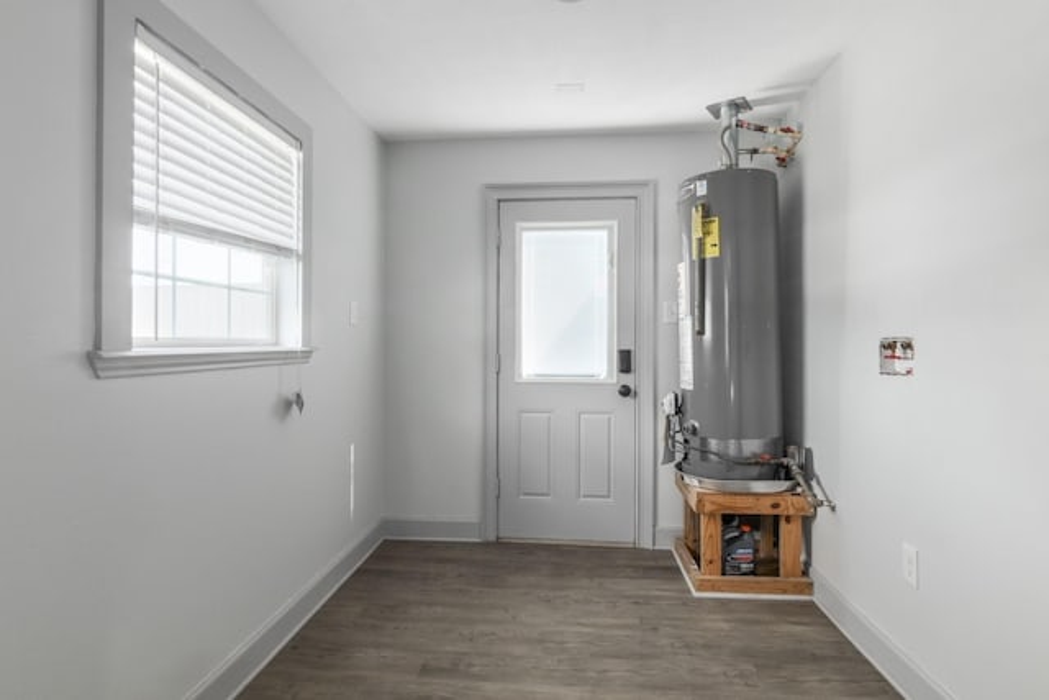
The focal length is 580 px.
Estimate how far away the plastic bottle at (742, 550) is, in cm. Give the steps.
Edges: (738, 519), (737, 575)
True size ≈ 26.6 cm
Size in pixels = √((738 - 737)² + (575 - 519)²) = 56 px
Depth = focal length · true size / size in pixels = 580 · 26.6 / 56 = 275.5 cm
